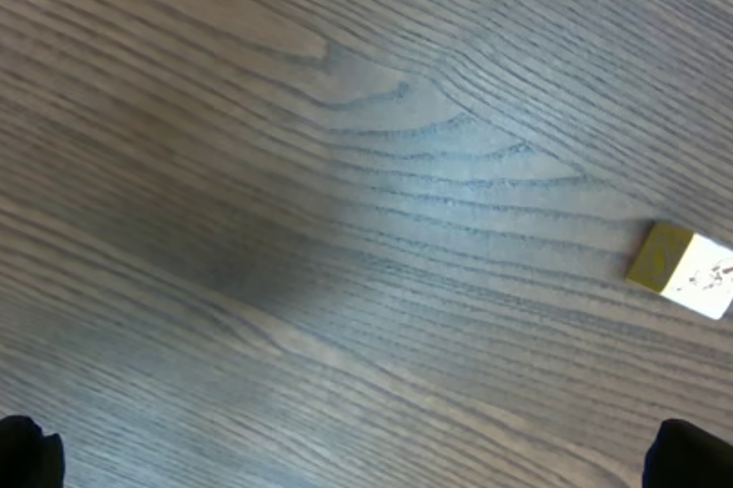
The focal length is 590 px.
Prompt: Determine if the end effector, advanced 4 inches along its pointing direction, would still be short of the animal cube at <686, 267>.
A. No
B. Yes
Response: B. Yes

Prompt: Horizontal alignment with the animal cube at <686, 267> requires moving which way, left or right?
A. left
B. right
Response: B. right

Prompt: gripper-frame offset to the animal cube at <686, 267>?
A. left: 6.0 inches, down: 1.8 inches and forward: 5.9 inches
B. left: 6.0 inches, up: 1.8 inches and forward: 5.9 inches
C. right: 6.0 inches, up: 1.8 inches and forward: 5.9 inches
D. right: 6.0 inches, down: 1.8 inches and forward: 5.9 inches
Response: D. right: 6.0 inches, down: 1.8 inches and forward: 5.9 inches

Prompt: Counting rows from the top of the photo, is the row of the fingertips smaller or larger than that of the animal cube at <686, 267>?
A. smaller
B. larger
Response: B. larger

